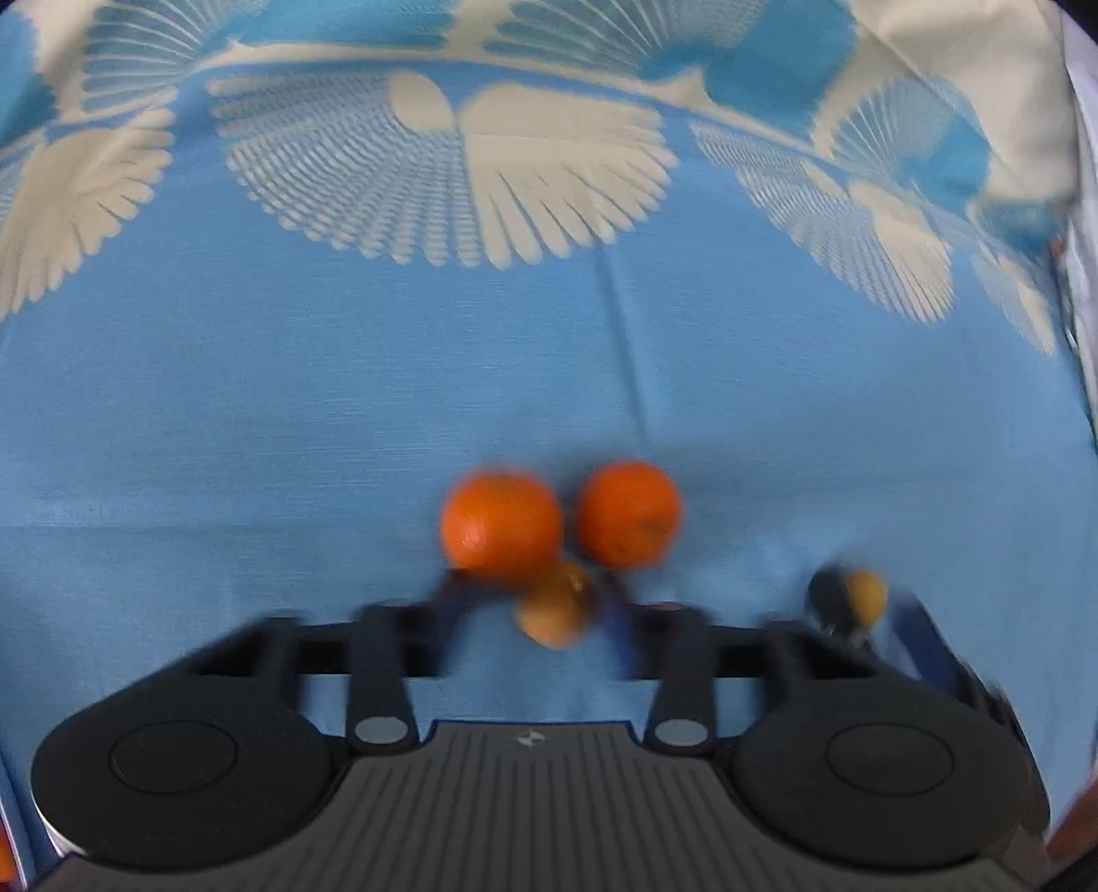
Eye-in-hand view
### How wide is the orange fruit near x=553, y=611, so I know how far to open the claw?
approximately 2.7 cm

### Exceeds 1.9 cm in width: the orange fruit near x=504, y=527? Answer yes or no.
yes

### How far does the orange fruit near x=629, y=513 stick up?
approximately 2.1 cm

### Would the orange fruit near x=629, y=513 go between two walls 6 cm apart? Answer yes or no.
yes

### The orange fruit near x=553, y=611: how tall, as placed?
approximately 1.9 cm

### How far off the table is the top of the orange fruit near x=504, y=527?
approximately 2.5 cm

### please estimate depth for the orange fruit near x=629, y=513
approximately 15.9 cm

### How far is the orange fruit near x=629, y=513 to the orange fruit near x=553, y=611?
approximately 3.9 cm

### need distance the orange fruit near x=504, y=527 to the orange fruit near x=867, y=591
approximately 14.0 cm

